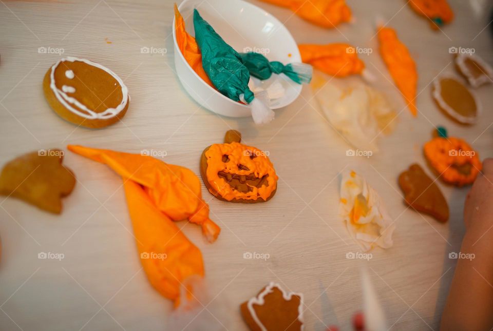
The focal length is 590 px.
Query: How much distance separates the camera from the teal piping bag at (228, 71) in millimeters?
Result: 515mm.
Query: How much distance separates the camera from the pumpkin shaped cookie at (237, 171) in millimeters?
Result: 507mm.
Query: How much distance separates the camera from the crumpled plastic wrap at (364, 213) in millimeters?
Result: 547mm.
Query: How much distance separates the camera from the orange piping bag at (158, 214) in millimeters?
Result: 472mm.
Query: How much distance separates the camera from the gingerbread cookie at (86, 93) in millimeters?
Result: 494mm.
Query: How much distance separates the camera from pixel (294, 222) in millimeters?
Result: 526mm.
Query: Distance of pixel (361, 147) from the lens in millimeters?
Result: 590mm.
Query: Is pixel (10, 260) more in the foreground than pixel (329, 21)? Reply YES or NO.
Result: YES.
